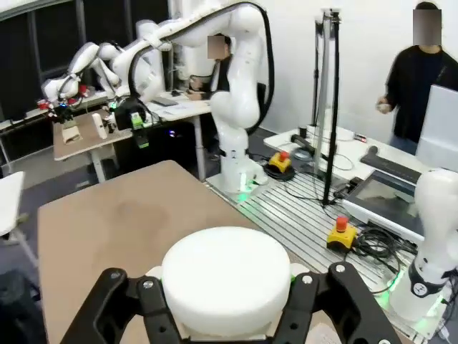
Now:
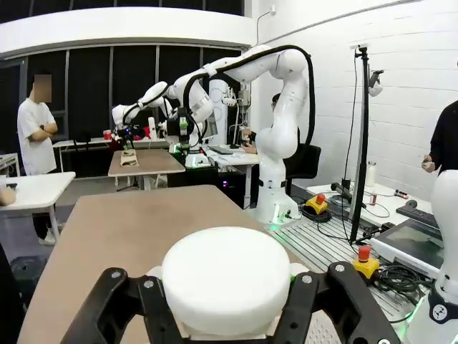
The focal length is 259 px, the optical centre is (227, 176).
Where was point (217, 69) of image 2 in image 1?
[161, 39]
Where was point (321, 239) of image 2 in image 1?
[293, 203]
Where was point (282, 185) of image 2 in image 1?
[246, 153]
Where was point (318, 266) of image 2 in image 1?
[298, 238]
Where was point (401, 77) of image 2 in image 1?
[348, 11]
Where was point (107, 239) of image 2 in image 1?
[90, 270]
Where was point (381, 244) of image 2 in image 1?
[354, 207]
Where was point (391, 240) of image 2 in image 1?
[362, 200]
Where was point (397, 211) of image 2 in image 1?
[361, 161]
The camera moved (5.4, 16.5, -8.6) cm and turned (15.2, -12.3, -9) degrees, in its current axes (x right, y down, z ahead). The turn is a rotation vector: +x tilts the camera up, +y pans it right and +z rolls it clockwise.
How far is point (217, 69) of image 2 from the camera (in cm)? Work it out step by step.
Match in image 1: (161, 39)
Lens distortion: too large to triangulate
Depth ≈ 90.3 cm
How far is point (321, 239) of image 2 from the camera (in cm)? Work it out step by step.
Match in image 1: (293, 203)
Lens distortion: too large to triangulate
Depth ≈ 94.0 cm
